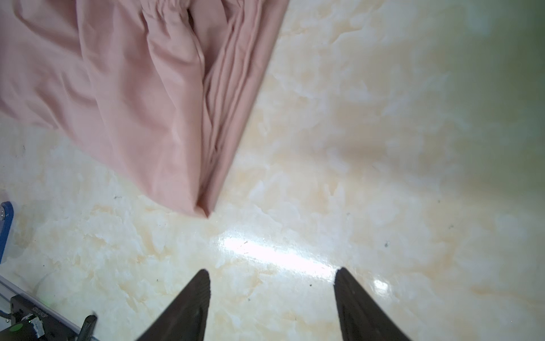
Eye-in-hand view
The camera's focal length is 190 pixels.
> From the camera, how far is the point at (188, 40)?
Close to 19.9 cm.
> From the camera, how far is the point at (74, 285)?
Close to 33.4 cm.
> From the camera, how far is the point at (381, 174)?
Close to 16.6 cm.
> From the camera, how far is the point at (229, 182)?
Close to 21.6 cm.
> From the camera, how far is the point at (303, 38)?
Close to 18.1 cm.
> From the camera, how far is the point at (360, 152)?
Close to 17.0 cm.
